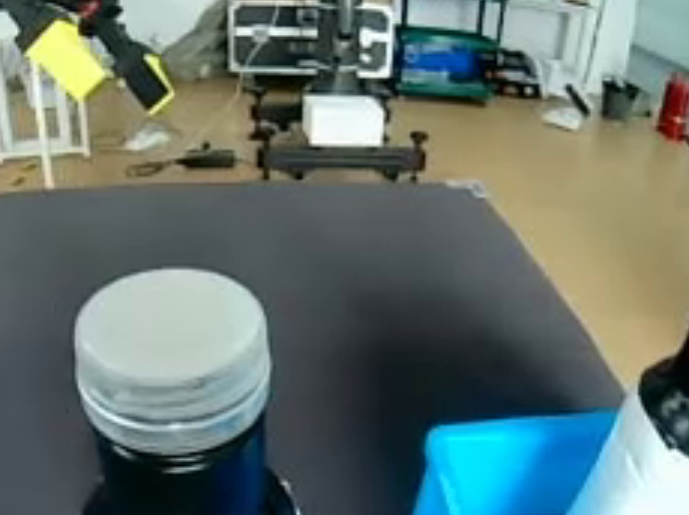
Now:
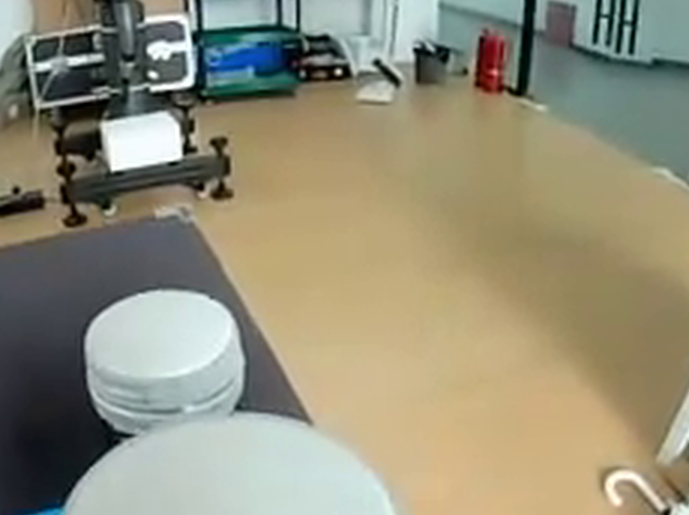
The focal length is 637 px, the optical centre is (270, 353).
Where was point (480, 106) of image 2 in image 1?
[660, 151]
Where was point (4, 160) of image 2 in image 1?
[195, 115]
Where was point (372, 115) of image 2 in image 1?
[557, 140]
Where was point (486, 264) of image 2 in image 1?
[657, 308]
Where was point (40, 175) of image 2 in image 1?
[230, 136]
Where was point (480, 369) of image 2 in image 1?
hidden
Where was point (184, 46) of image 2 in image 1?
[385, 37]
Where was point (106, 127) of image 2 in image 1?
[309, 101]
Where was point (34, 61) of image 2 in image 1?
[235, 25]
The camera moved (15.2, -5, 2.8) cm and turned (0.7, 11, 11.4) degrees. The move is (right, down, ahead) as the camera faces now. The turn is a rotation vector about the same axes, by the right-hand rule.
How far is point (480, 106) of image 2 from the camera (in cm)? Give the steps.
In image 1: (660, 151)
Lens distortion: too large to triangulate
Estimated depth ~ 360.2 cm
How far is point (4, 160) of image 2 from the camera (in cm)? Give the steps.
In image 1: (195, 115)
Lens distortion: too large to triangulate
Estimated depth ~ 299.6 cm
